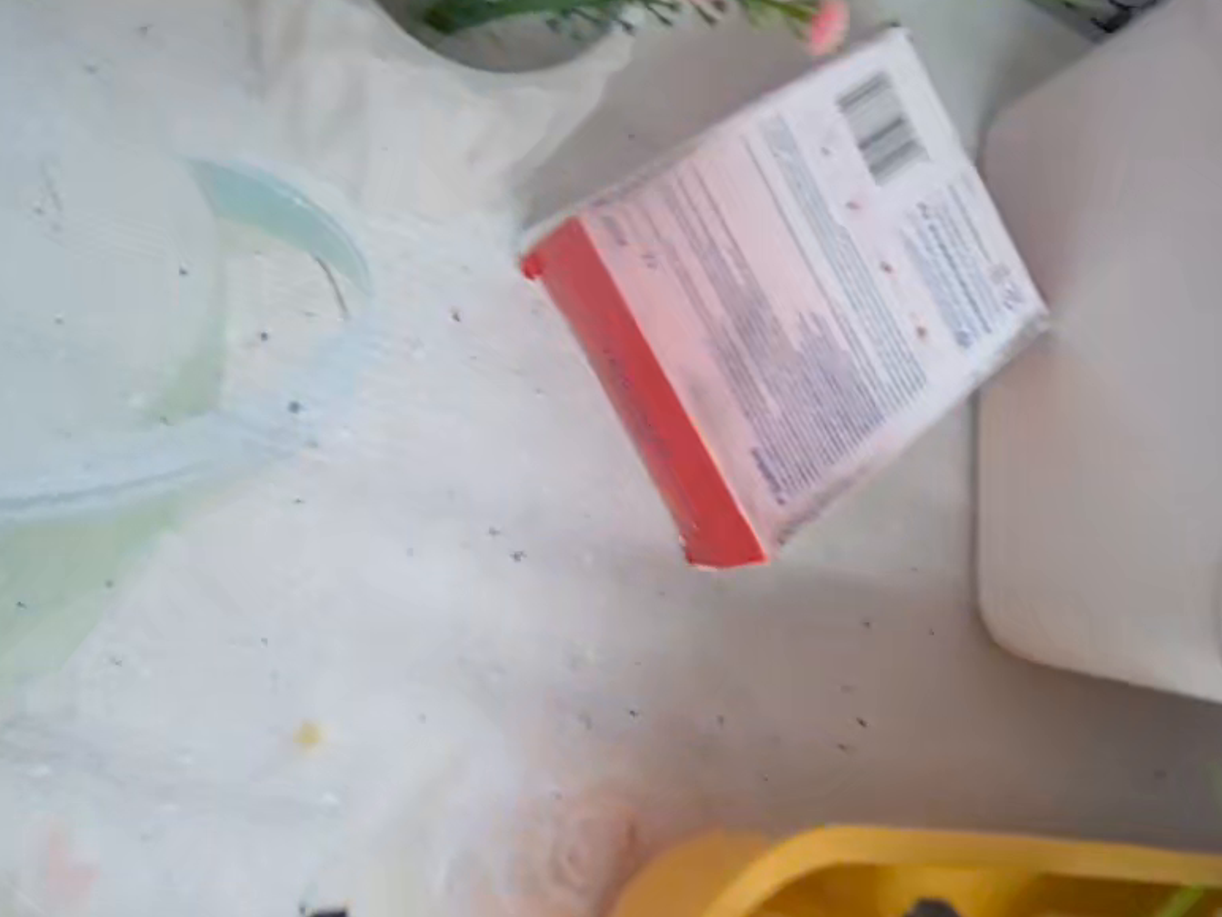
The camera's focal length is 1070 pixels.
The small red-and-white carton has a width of 13.4 cm.
